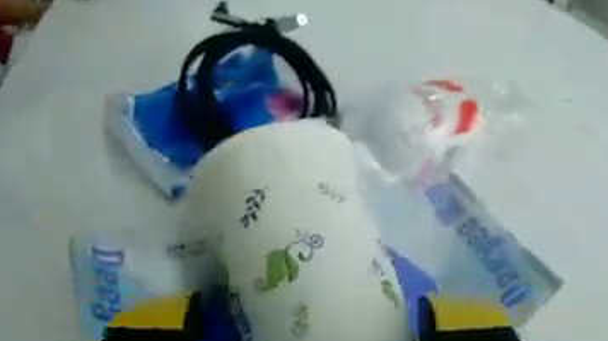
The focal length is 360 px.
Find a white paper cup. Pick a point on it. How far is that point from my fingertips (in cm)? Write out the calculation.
Where the fingertips would meet: at (338, 288), depth: about 12.8 cm
White paper cup: at (274, 200), depth: about 9.9 cm
Ahead = object depth - fingertip depth = 9.9 - 12.8 = -2.9 cm
Right of the fingertips: about -2.1 cm
Down from the fingertips: about -3.9 cm
Total distance = sqrt(ahead^2 + right^2 + down^2) = sqrt((-2.9)^2 + (-2.1)^2 + (-3.9)^2) = 5.3 cm
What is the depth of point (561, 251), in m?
0.183
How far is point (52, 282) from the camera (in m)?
0.139
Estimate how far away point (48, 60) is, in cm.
30.7
